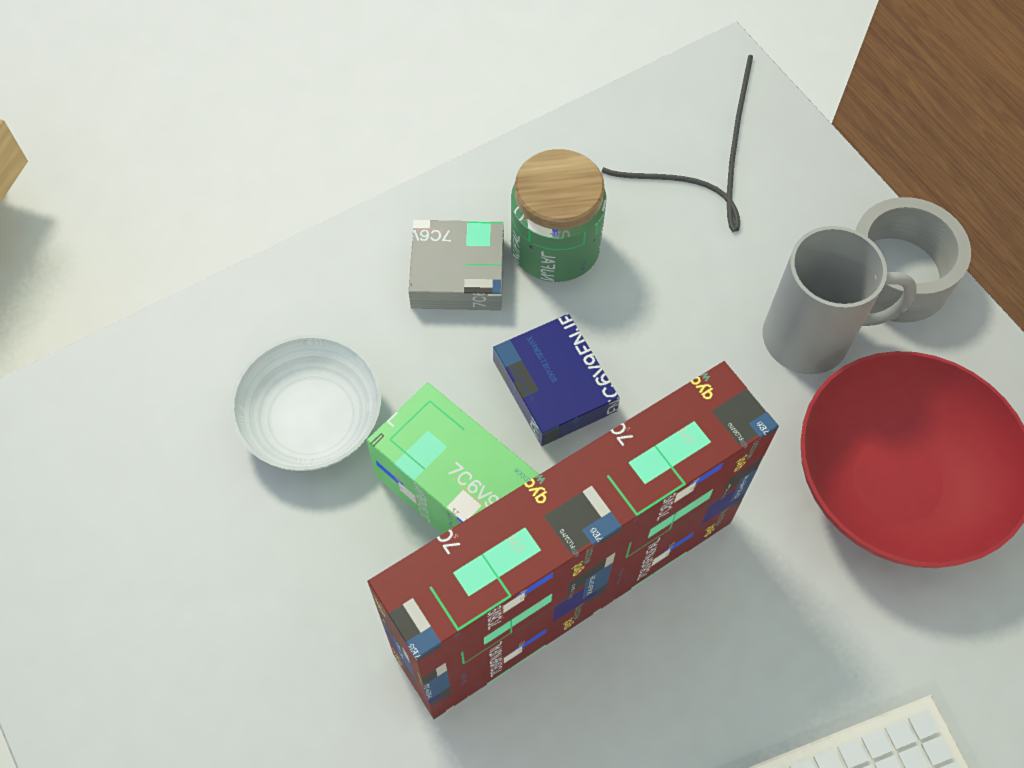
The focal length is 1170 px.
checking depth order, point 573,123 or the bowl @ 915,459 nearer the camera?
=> the bowl @ 915,459
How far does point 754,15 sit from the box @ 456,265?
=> 148.3 cm
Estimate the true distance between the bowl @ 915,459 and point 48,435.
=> 70.4 cm
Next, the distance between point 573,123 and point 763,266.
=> 22.8 cm
